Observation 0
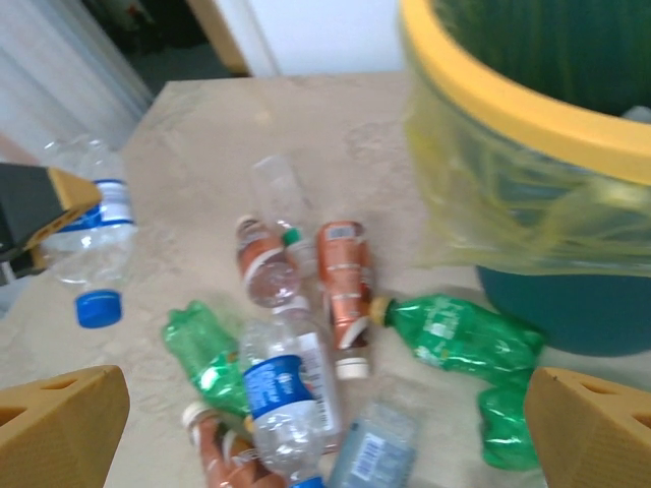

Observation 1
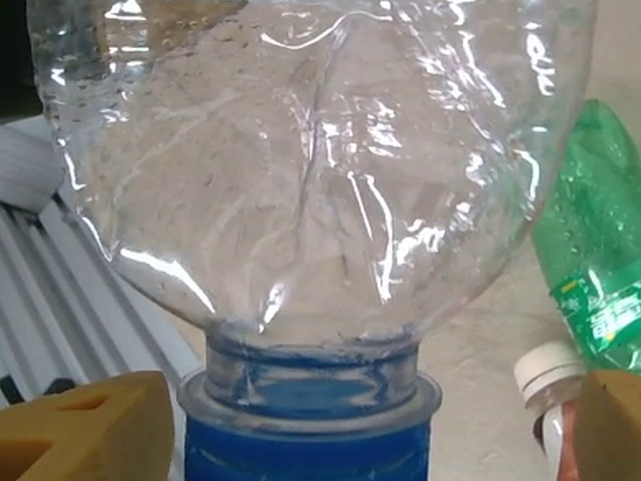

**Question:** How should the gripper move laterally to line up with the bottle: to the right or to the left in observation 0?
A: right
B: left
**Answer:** B: left

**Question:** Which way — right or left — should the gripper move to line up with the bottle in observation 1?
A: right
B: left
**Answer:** A: right

